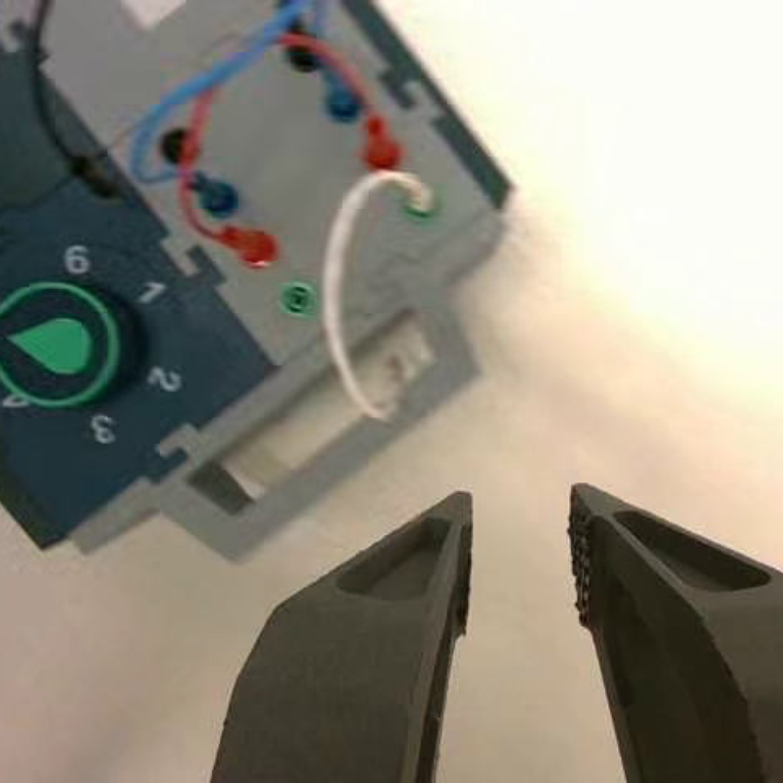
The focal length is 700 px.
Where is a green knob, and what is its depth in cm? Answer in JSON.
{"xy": [41, 338], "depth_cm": 22.9}
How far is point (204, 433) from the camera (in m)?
0.25
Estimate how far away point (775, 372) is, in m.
0.35
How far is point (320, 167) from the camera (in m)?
0.25
